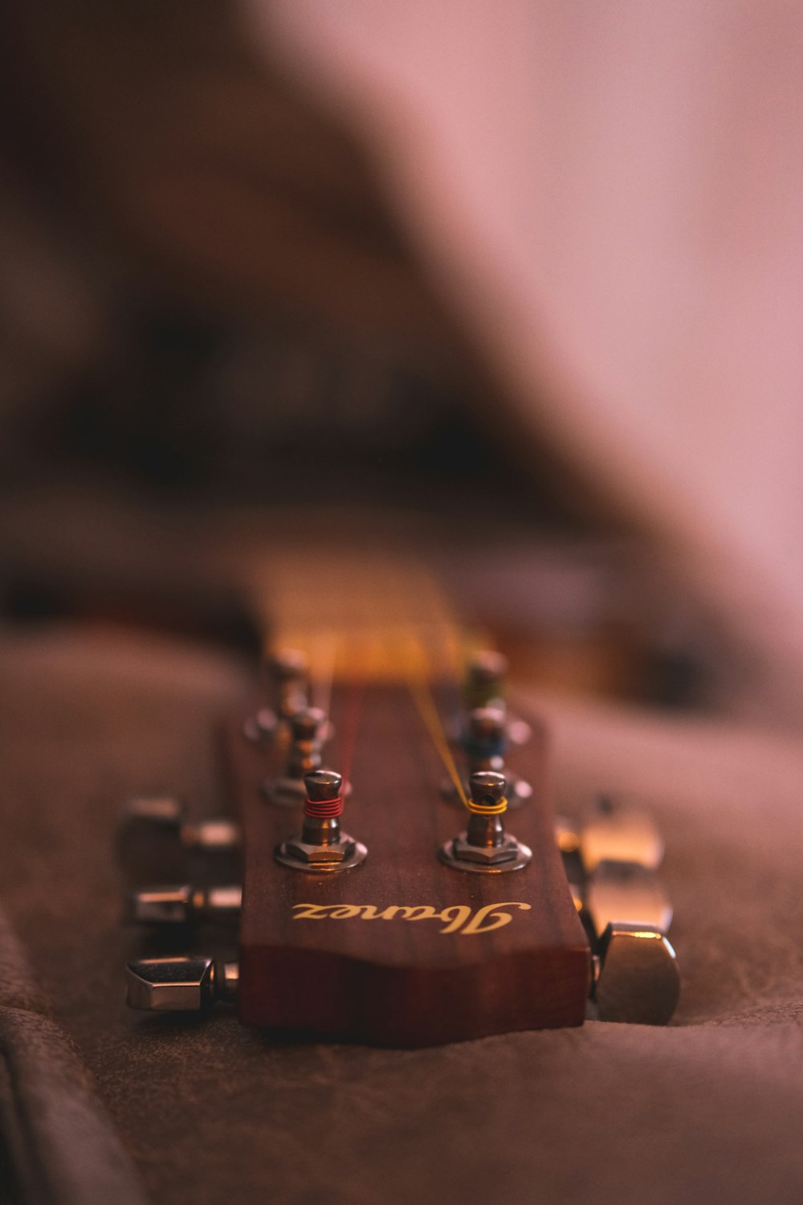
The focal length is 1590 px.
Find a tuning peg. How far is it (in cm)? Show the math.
Location: (173, 840)
Endpoints: (118, 831), (238, 848)
Size in pixels = √((238 - 118)² + (848 - 831)²) = 121 px
Actual size ≈ 2.9 cm
Distance = focal length · actual size / size in pixels = 1590 · 2.9 / 121 = 38.1 cm
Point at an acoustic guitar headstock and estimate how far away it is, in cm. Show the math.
Location: (394, 858)
Endpoints: (139, 805), (673, 983)
Size in pixels = √((673 - 139)² + (983 - 805)²) = 563 px
Actual size ≈ 12.0 cm
Distance = focal length · actual size / size in pixels = 1590 · 12.0 / 563 = 33.9 cm
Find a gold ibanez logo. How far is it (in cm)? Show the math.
Location: (415, 911)
Endpoints: (293, 908), (526, 911)
Size in pixels = √((526 - 293)² + (911 - 908)²) = 233 px
Actual size ≈ 4.7 cm
Distance = focal length · actual size / size in pixels = 1590 · 4.7 / 233 = 32.1 cm
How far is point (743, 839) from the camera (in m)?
0.42
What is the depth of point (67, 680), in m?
0.48
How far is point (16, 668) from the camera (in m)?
0.49
